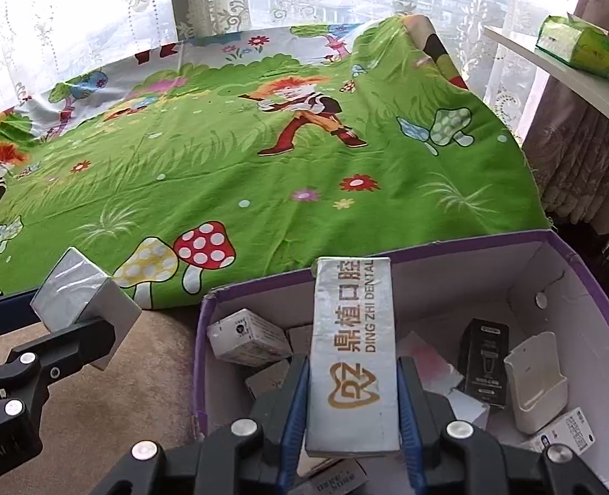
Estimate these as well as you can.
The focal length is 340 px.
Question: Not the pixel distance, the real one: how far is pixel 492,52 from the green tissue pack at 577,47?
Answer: 11.2 inches

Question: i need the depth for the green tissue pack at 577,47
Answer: 12.9 inches

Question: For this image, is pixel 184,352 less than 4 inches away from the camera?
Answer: No

